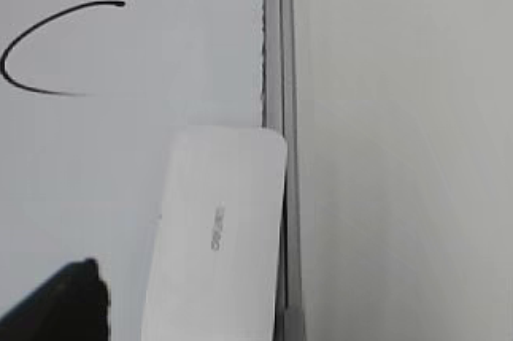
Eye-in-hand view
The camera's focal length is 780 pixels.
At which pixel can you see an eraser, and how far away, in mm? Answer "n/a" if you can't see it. x=215, y=249, 375 millimetres
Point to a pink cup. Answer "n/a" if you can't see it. n/a
